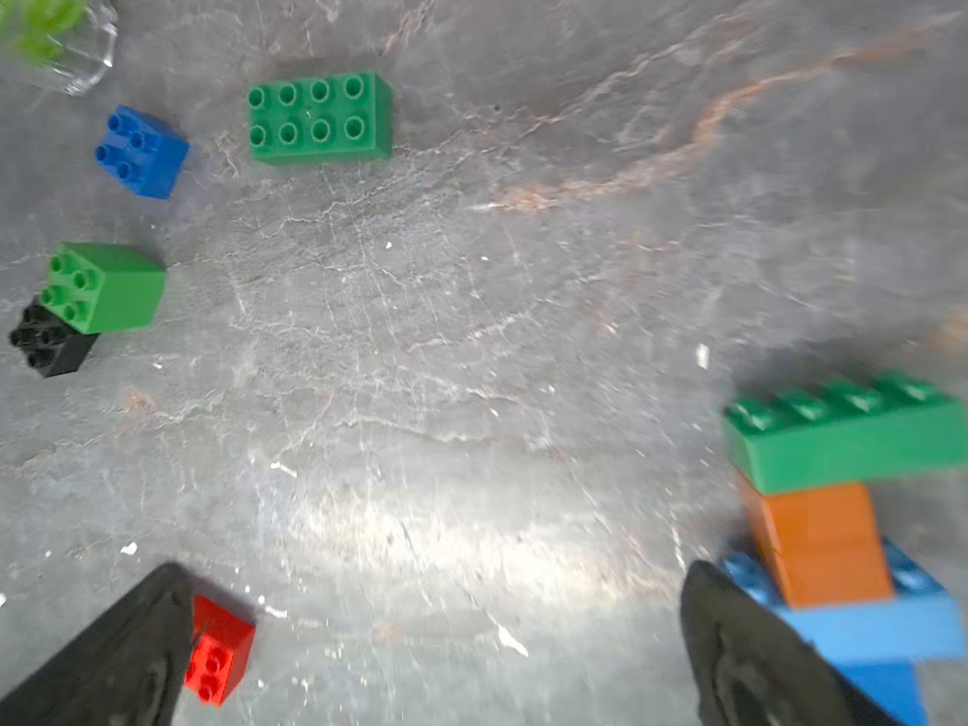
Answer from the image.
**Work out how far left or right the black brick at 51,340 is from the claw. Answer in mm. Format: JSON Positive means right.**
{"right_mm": -208}

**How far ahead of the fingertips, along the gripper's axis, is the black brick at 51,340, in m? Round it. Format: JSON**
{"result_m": 0.17}

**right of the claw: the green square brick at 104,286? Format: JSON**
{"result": false}

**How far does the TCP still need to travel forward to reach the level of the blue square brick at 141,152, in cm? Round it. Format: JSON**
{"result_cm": 19}

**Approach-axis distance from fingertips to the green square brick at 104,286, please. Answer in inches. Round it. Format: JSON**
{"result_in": 6}

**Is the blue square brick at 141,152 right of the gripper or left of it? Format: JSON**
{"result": "left"}

